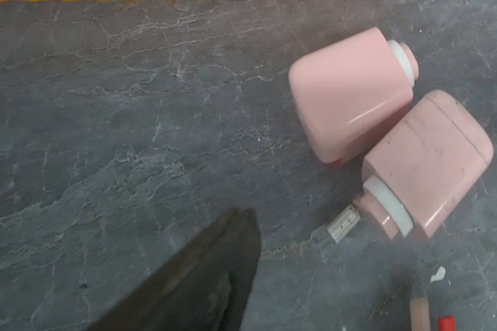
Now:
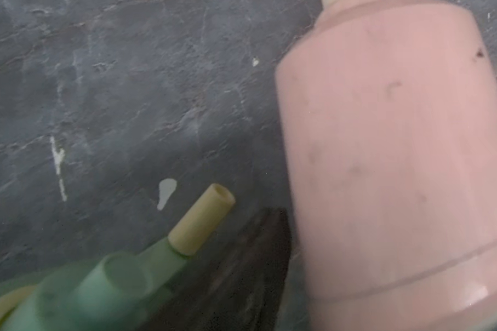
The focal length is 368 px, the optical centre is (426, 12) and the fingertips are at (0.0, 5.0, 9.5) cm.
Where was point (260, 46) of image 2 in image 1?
[348, 315]
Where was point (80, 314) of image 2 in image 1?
out of view
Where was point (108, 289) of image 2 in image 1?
out of view
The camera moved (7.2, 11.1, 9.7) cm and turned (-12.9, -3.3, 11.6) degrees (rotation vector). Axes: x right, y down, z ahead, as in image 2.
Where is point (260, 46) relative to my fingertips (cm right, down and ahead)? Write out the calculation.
Match in image 1: (348, 315)
Lens distortion: small
With the camera's turn undone = (348, 315) rotated by (12.9, 3.3, -11.6) degrees = (425, 201)
Parallax in x = 425 - 260 = 165 px
Pixels from centre = 425 - 426 = -1 px
Depth = (focal length × move right - pixels from centre × move ahead) / parallax = (368 × 7.2 - (-1) × 9.7) / 165 = (2649.6 - (-9.7)) / 165 = 2659.3 / 165 = 16.1 cm
Right of the camera = (x - centre x) × depth / focal length = (260 - 426) × 16.1 / 368 = -7.3 cm
Down from the camera = (y - centre y) × depth / focal length = (46 - 12) × 16.1 / 368 = 1.5 cm
Offset = (right, down, depth) - fingertips = (-7.3, 1.5, 16.1) - (0.0, 5.0, 9.5) = (-7.3, -3.5, 6.6) cm
Between the fingers? no
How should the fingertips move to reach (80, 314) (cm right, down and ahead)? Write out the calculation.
Match in image 1: out of view, so can't triangulate
Depth ≈ 8.0 cm
Right of the camera ≈ -7.5 cm
Down from the camera ≈ 6.2 cm
Offset = (right, down, depth) - fingertips = (-7.5, 6.2, 8.0) - (0.0, 5.0, 9.5) = (-7.5, 1.2, -1.5) cm
Between the fingers? no
